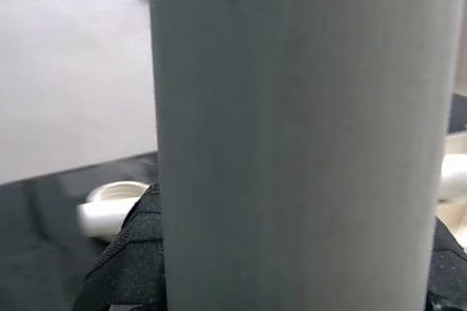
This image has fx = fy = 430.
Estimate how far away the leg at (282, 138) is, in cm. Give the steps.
Actual span ≈ 4.1 cm
Edges: (158, 138), (444, 138)
Apparent span = 444 - 158 = 286 px
Depth = focal length * actual span / apparent span = 430 * 4.1 / 286 = 6.2 cm
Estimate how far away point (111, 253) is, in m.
0.07
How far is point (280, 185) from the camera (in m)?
0.06
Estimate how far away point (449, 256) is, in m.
0.07
